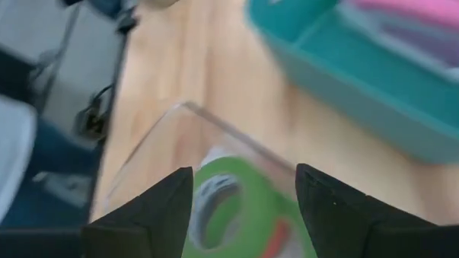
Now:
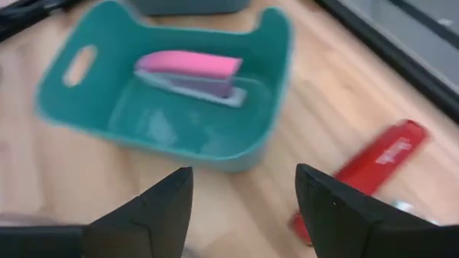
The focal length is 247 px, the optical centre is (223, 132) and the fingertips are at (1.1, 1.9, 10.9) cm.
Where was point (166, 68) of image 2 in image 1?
[394, 6]
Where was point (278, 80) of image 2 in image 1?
out of view
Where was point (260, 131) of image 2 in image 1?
out of view
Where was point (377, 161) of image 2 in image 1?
out of view
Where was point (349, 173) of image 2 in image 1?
out of view
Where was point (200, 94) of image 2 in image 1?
[413, 54]
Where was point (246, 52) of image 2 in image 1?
out of view
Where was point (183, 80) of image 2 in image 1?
[403, 28]
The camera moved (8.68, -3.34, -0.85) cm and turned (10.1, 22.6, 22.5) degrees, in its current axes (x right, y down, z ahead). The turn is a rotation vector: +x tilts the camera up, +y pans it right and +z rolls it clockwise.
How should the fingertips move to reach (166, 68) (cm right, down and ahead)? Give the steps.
Match in image 1: (394, 6)
Lens distortion: small
With the camera's turn undone = (394, 6) rotated by (-10.1, -22.6, -22.5) degrees = (232, 41)
Shift in x = 232 - 166 = 66 px
Pixels from centre = 232 - 223 = 9 px
Depth = (focal length * move right - pixels from centre * move ahead) / shift = (247 * 8.68 - 9 * (-0.85)) / 66 = (2143.96 - (-7.65)) / 66 = 2151.61 / 66 = 32.6 cm
Right of the camera: about -7.5 cm
Down from the camera: about -8.6 cm
Offset = (right, down, depth) - fingertips = (-7.5, -8.6, 32.6) - (1.1, 1.9, 10.9) = (-8.6, -10.5, 21.7) cm
Between the fingers? no
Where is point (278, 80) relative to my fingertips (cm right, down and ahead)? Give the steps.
Match in image 1: out of view, so can't triangulate
Estimated depth: about 31.9 cm
Right of the camera = (x - centre x) * depth / focal length = (278 - 223) * 31.9 / 247 = 7.1 cm
Down from the camera = (y - centre y) * depth / focal length = (80 - 132) * 31.9 / 247 = -6.7 cm
Offset = (right, down, depth) - fingertips = (7.1, -6.7, 31.9) - (1.1, 1.9, 10.9) = (6.0, -8.6, 21.0) cm
Between the fingers? no
